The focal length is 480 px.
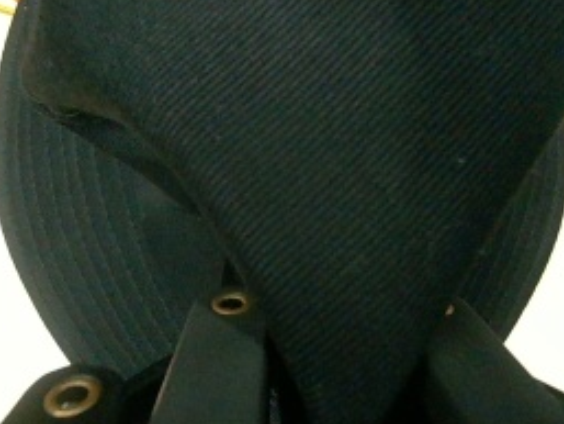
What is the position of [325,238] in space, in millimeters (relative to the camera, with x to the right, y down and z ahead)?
(6, 4, 67)

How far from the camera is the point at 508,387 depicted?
2.47 inches

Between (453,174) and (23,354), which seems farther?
(23,354)

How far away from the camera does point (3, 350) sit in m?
0.30

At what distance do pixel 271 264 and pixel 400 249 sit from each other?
0.71 inches

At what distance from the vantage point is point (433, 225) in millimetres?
66

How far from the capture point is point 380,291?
0.218 feet

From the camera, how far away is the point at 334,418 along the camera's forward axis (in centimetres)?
6.9

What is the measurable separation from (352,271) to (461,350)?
0.068 ft

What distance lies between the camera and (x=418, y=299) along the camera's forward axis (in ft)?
0.22

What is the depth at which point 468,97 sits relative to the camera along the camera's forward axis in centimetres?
6.4

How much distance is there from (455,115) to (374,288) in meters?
0.03

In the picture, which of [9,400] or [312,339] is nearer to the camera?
[312,339]

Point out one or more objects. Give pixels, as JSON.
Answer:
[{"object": "dark cloth", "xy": [341, 110]}]

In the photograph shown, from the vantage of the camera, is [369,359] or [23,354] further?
[23,354]

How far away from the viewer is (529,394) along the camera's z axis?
61 millimetres

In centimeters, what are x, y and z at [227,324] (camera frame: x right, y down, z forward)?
(-0.9, 1.8, 7.5)

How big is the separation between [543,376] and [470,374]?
1.056 ft
